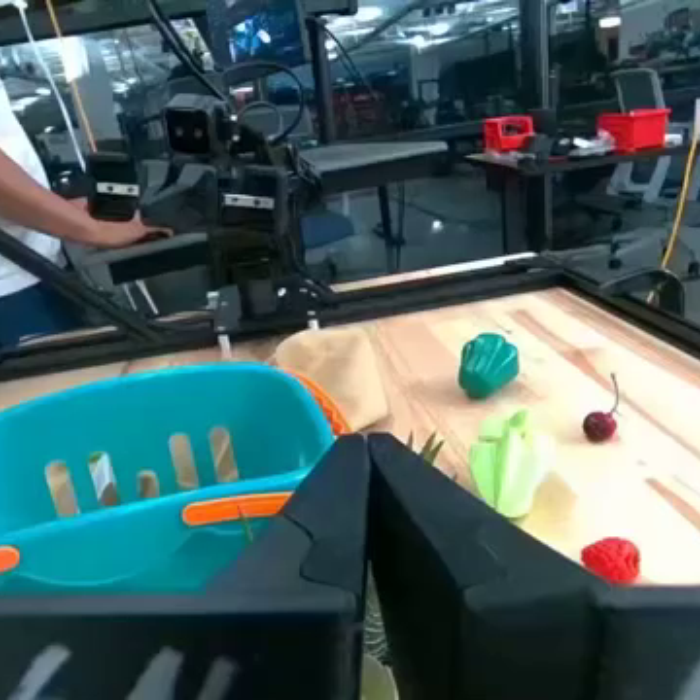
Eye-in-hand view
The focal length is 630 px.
gripper advance to level with the cherry at (599, 424):
30cm
the cherry at (599, 424) lateral side:
right
